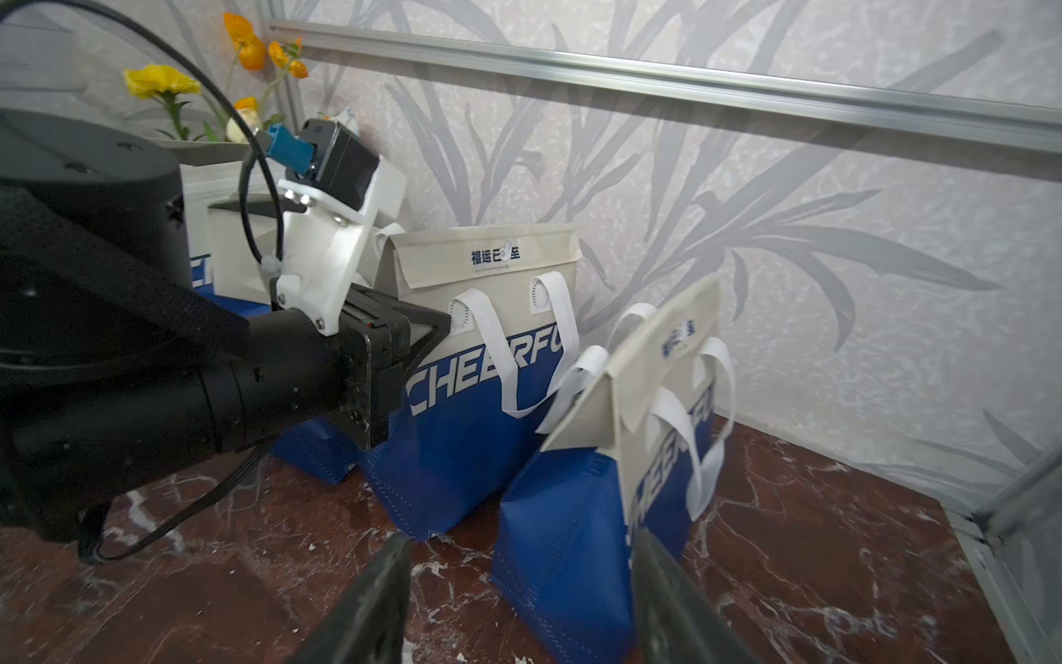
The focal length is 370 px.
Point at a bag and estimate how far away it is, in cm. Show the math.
Location: (495, 275)
Edge pixels: (456, 523), (485, 226)
Apparent size = √((485 - 456)² + (523 - 226)²) = 298 px
Real size ≈ 27.3 cm
Distance = focal length × real size / apparent size = 370 × 27.3 / 298 = 33.9 cm
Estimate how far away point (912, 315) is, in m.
0.448
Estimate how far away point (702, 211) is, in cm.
50.0
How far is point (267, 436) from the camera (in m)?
0.179
